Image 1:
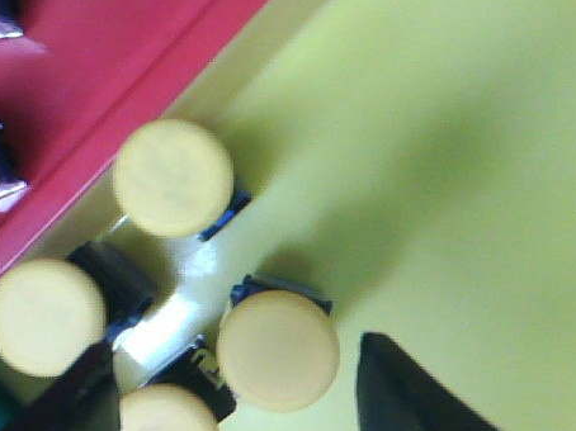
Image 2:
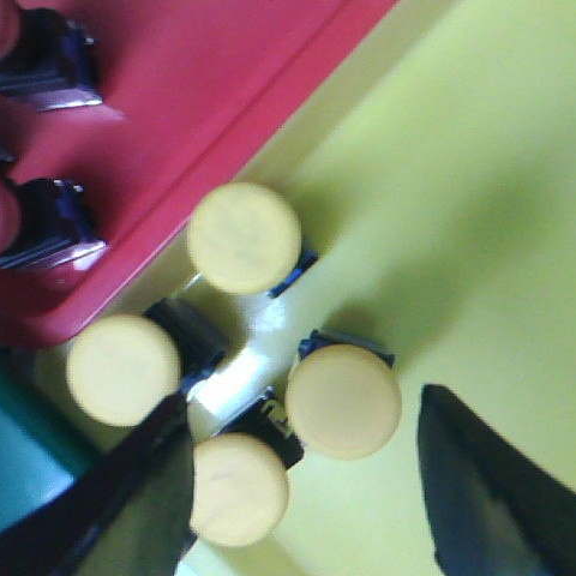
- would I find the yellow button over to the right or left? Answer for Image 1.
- left
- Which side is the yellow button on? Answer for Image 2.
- left
